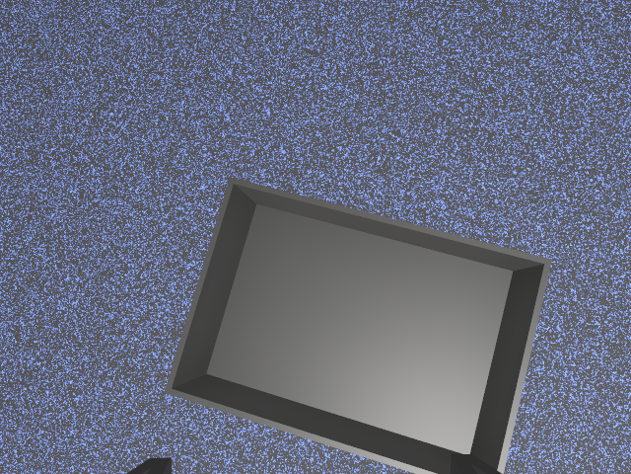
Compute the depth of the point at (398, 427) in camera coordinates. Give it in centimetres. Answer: ~35 centimetres
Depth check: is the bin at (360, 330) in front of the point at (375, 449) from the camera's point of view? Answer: no
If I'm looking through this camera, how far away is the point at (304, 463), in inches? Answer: ~14 inches
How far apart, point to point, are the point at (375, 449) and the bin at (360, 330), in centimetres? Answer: ~9 centimetres
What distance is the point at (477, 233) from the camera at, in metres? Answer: ~0.37 metres
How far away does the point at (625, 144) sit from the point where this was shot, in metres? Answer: ~0.37 metres
